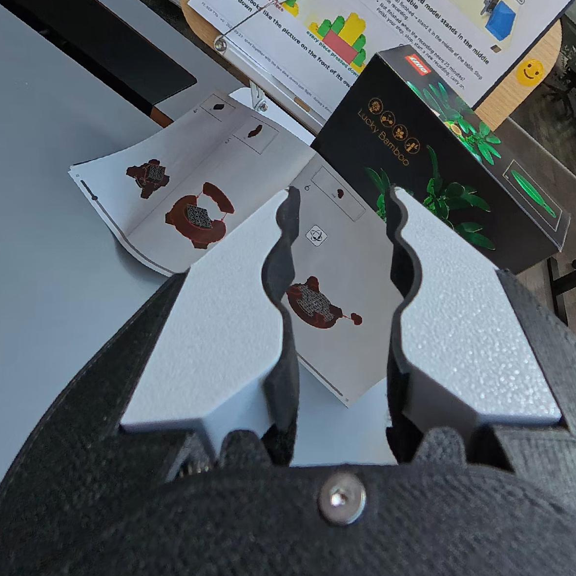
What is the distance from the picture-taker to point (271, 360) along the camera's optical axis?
0.077 m

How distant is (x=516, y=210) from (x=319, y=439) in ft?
0.908

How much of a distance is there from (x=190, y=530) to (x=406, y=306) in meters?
0.054

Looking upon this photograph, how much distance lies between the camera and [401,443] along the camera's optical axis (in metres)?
0.413

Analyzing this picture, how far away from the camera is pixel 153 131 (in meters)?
0.469

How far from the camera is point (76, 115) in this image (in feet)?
1.427

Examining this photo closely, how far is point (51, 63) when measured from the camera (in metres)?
0.448

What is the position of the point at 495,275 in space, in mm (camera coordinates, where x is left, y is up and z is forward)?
(-49, 3, 87)

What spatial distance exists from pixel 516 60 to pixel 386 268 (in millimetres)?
235

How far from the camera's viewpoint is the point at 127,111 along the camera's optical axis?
18.33 inches

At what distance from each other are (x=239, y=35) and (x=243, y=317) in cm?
38.3

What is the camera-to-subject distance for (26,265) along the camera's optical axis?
0.358 meters

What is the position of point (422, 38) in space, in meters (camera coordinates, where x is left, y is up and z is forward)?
(-0.129, 0.240, 0.329)

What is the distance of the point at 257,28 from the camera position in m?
0.362

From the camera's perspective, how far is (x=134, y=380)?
7.8cm

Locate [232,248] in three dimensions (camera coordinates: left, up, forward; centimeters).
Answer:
(1.4, 1.1, 10.5)
